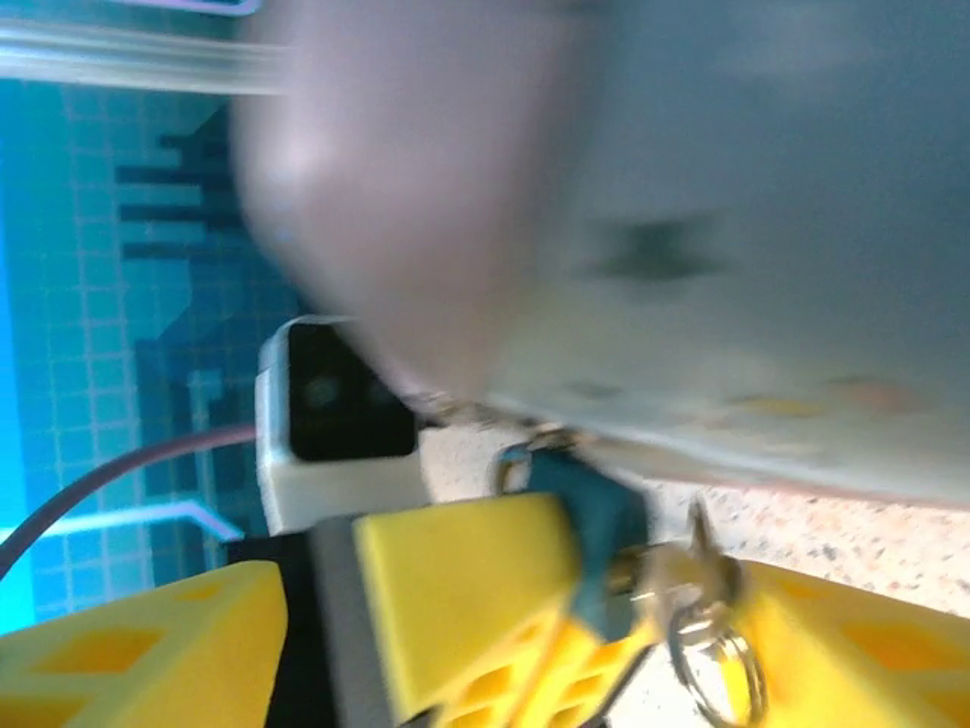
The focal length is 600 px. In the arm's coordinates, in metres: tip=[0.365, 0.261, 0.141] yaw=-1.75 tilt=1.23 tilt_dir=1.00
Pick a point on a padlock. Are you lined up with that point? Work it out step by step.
Padlock: pixel (585, 524)
Going straight down, the gripper lands at: (498, 590)
Gap right in the picture ≈ 0.004 m
Gap up in the picture ≈ 0.010 m
Picture right, in the arm's axes = (cos(yaw), sin(yaw)) = (cos(-1.75), sin(-1.75)) = (-0.178, -0.984)
Picture up, in the arm's axes = (-sin(yaw), cos(yaw)) = (0.984, -0.178)
Move = gap right × picture right + gap up × picture up = 0.004 × (-0.178, -0.984) + 0.010 × (0.984, -0.178) = (0.009, -0.006) m
New position = tip + move = (0.365, 0.261) + (0.009, -0.006) = (0.374, 0.255) m
Length of the move = √(0.009² + (-0.006)²) = 0.011 m
Lined up (within 0.02 m)? 0.011 < 0.02, so yes
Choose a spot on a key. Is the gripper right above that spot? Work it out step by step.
Key: pixel (685, 572)
Going straight down, the gripper lands at: (498, 590)
Gap right in the picture ≈ 0.018 m
Gap up in the picture ≈ 0.006 m
Picture right, in the arm's axes = (cos(yaw), sin(yaw)) = (cos(-1.75), sin(-1.75)) = (-0.178, -0.984)
Picture up, in the arm's axes = (-sin(yaw), cos(yaw)) = (0.984, -0.178)
Move = gap right × picture right + gap up × picture up = 0.018 × (-0.178, -0.984) + 0.006 × (0.984, -0.178) = (0.003, -0.019) m
New position = tip + move = (0.365, 0.261) + (0.003, -0.019) = (0.368, 0.242) m
Length of the move = √(0.003² + (-0.019)²) = 0.019 m
Lined up (within 0.02 m)? 0.019 < 0.02, so yes
